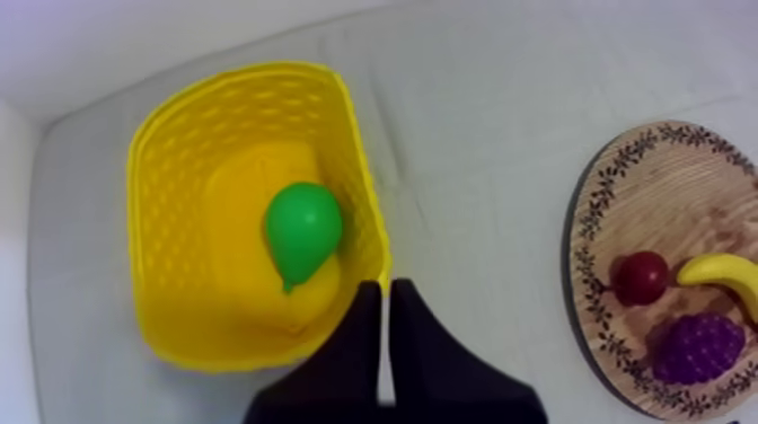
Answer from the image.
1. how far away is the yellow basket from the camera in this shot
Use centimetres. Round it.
40 cm
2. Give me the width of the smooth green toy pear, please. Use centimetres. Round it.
6 cm
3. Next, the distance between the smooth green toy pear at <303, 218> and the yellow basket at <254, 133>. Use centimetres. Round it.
12 cm
